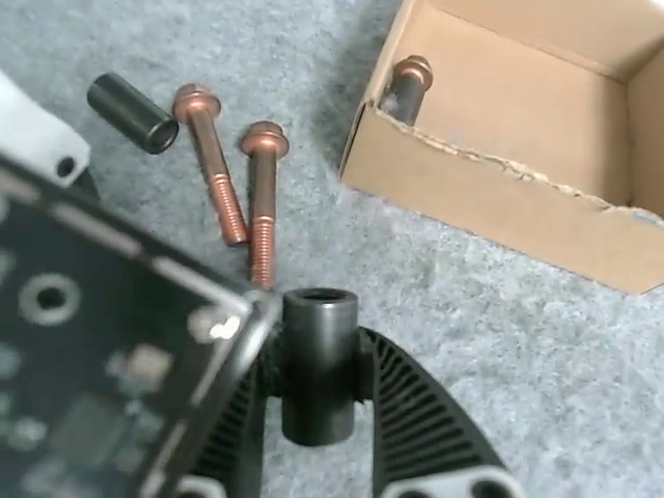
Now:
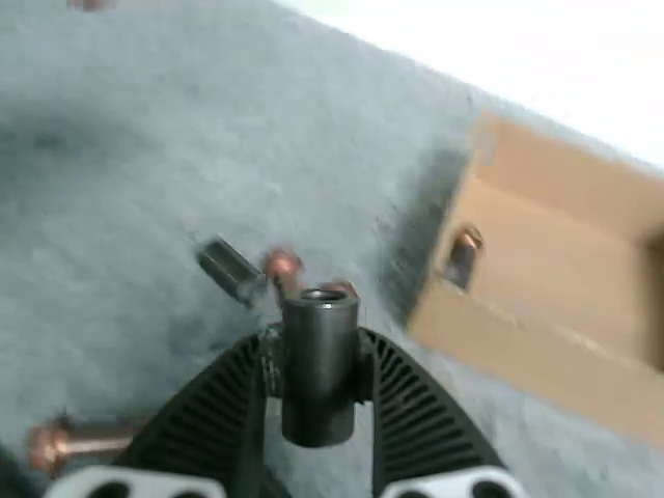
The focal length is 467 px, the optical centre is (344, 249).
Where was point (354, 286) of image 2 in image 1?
[283, 130]
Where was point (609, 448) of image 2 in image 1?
[548, 282]
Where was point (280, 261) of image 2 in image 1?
[195, 104]
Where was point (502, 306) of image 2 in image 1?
[449, 146]
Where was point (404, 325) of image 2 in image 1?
[339, 169]
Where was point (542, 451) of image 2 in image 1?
[480, 288]
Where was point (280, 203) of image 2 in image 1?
[192, 34]
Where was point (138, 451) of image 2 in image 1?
on the gripper
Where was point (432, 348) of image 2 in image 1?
[371, 193]
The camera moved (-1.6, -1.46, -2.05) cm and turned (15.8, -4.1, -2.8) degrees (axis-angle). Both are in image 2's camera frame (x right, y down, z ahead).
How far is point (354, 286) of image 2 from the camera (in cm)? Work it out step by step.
In image 1: (283, 130)
Lens distortion: small
Corrected for the turn = (283, 130) rotated by (-15.8, 4.1, 2.8) degrees = (321, 260)
Disparity in x = 321 - 354 = -33 px
Pixels from centre = 321 - 344 = -23 px
Depth = (focal length · move right - pixels from centre · move ahead) / disparity = (467 · (-1.6) - (-23) · (-2.05)) / (-33) = (-747.2 - 47.15) / (-33) = -794.35 / (-33) = 24.1 cm
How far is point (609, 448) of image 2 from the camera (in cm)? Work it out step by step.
In image 1: (548, 282)
Lens distortion: small
Corrected for the turn = (548, 282) rotated by (-15.8, 4.1, 2.8) degrees = (599, 434)
Disparity in y = 434 - 448 = -14 px
Pixels from centre = 434 - 249 = 185 px
Depth = (focal length · move down - pixels from centre · move ahead) / disparity = (467 · (-1.46) - 185 · (-2.05)) / (-14) = (-681.82 - (-379.25)) / (-14) = -302.57 / (-14) = 21.6 cm
